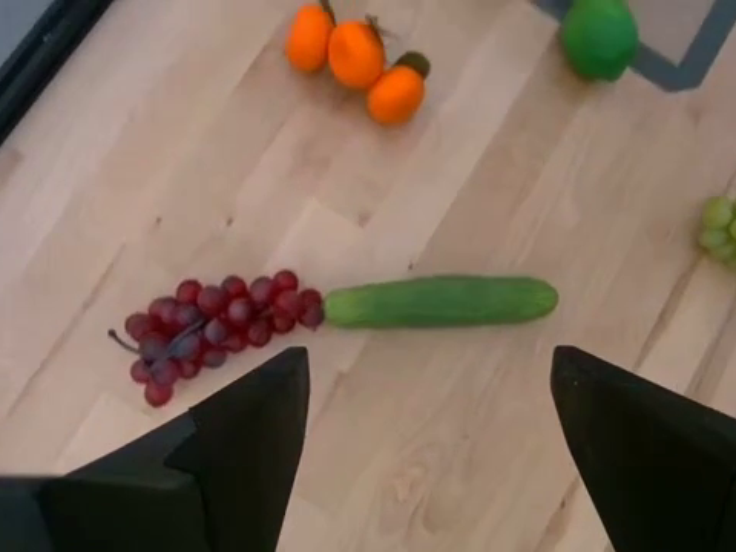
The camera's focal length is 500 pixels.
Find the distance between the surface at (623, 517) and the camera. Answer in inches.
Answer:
3.1in.
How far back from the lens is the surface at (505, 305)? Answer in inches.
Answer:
13.5in.
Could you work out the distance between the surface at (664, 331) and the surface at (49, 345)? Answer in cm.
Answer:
45.9cm.
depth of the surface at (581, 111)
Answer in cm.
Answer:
39.6cm.
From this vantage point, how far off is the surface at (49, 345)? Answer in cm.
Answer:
35.4cm.
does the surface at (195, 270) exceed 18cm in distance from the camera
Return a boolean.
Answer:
True
